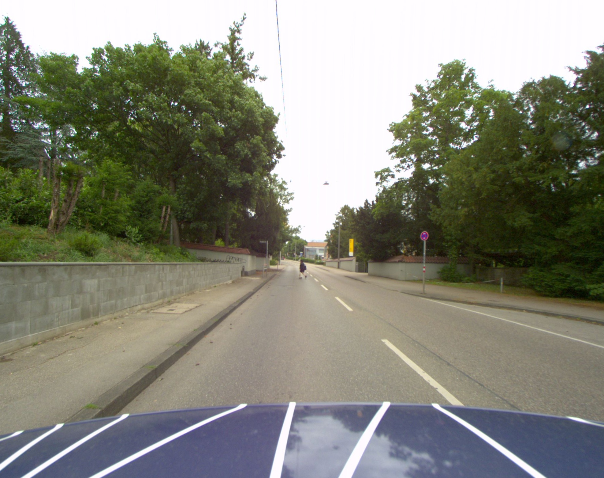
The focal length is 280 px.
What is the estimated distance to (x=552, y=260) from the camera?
12.8 m

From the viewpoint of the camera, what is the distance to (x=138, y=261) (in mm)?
9453

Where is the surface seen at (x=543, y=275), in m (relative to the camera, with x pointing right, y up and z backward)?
(10.69, -1.64, -12.66)

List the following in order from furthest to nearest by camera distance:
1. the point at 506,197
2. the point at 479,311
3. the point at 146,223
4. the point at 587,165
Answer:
1. the point at 506,197
2. the point at 587,165
3. the point at 146,223
4. the point at 479,311

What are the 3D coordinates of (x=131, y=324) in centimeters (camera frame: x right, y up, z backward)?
(-384, -192, -596)

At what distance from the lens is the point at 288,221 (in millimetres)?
36766

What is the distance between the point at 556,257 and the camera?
1262 cm

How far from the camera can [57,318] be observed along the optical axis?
4.38 meters

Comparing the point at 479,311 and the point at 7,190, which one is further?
the point at 479,311

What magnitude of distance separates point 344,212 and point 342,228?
385 centimetres

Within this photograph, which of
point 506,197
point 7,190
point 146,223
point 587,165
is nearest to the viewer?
point 7,190

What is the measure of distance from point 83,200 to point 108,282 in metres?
5.78

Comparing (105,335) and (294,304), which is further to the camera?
(294,304)

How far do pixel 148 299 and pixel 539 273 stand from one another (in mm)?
16172

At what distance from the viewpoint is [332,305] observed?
9.66m

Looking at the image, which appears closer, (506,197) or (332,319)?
(332,319)

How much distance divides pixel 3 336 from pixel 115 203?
23.7ft

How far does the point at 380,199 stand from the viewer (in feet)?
75.9

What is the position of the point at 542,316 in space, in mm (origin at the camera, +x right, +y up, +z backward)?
(7564, -2465, -8888)

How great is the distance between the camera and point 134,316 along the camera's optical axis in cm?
659

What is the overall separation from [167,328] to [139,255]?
548 cm

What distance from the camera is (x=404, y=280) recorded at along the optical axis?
22193mm

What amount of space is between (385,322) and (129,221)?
35.7 ft
